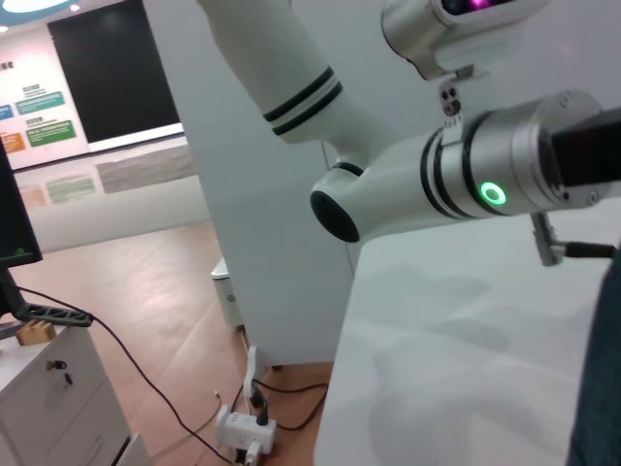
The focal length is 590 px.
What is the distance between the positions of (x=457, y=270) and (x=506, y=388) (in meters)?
0.18

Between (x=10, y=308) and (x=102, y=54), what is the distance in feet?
10.58

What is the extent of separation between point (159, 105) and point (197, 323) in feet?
7.42

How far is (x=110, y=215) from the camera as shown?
3.61 meters

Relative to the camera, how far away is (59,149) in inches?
174.40

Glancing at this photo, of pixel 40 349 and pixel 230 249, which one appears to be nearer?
pixel 40 349

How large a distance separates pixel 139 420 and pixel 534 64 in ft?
4.61

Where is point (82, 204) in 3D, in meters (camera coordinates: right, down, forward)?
(-1.530, -0.208, 3.873)

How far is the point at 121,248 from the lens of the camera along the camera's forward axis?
128.46 inches

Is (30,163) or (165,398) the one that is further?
(30,163)

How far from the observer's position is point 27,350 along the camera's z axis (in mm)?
1106

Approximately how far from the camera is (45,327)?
112.3 cm

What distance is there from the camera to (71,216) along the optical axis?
12.160ft

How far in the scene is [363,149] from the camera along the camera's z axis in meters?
0.40

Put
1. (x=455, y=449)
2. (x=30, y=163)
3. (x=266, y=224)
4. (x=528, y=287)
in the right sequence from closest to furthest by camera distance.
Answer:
1. (x=455, y=449)
2. (x=528, y=287)
3. (x=266, y=224)
4. (x=30, y=163)

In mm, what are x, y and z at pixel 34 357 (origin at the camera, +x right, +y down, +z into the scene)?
(-511, 221, 1074)

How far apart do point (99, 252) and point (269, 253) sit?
79.77 inches

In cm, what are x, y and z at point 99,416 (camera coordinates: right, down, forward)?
(-45.8, 37.9, 124.8)

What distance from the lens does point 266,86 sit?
15.01 inches

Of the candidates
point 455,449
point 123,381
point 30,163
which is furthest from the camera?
point 30,163

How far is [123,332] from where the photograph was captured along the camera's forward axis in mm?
2272

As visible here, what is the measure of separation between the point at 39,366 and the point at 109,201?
9.531 feet

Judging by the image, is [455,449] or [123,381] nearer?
[455,449]
